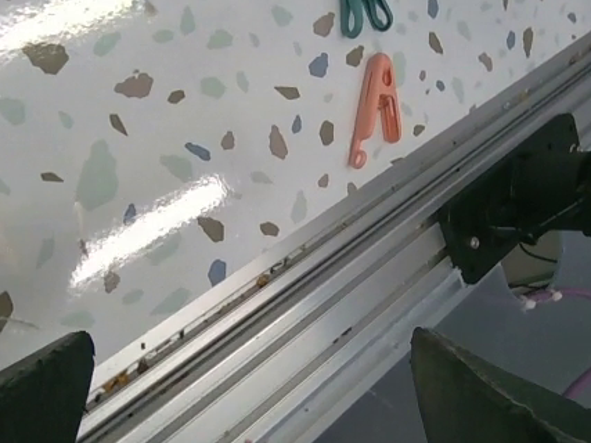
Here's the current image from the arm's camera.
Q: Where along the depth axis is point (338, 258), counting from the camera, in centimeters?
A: approx. 36 centimeters
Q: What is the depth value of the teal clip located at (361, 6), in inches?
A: approx. 14 inches
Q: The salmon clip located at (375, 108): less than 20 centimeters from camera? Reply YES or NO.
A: NO
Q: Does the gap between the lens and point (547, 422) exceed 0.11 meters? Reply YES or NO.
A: NO
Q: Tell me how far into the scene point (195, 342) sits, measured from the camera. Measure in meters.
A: approx. 0.30 meters
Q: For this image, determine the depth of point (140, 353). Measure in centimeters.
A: approx. 28 centimeters
